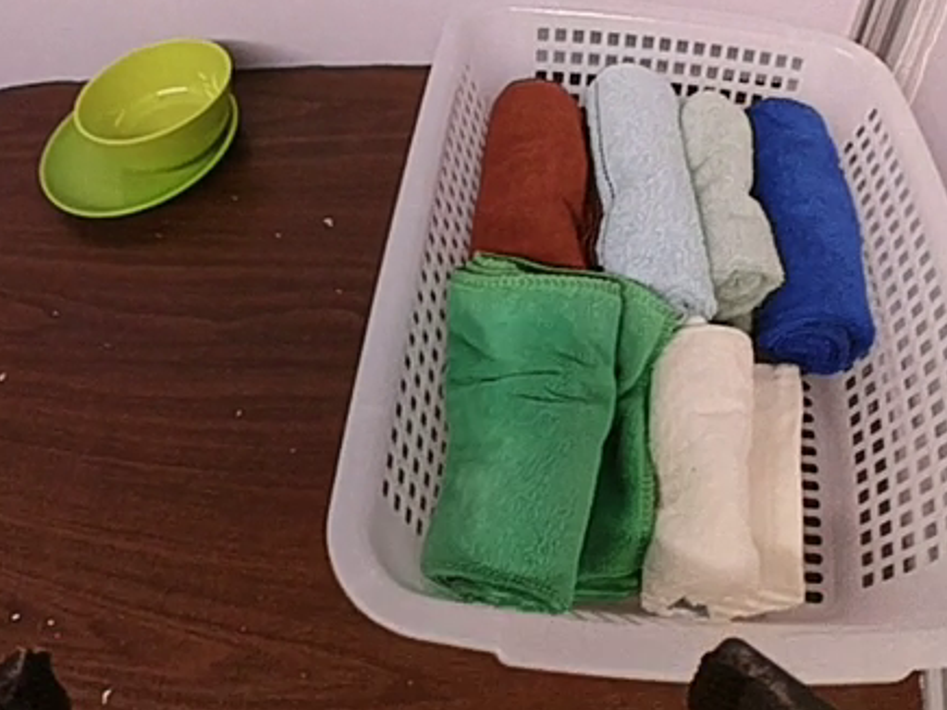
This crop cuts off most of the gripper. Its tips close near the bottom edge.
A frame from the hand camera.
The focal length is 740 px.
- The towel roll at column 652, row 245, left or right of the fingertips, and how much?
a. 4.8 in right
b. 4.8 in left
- a
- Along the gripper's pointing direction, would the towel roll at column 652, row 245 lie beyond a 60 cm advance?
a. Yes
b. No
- b
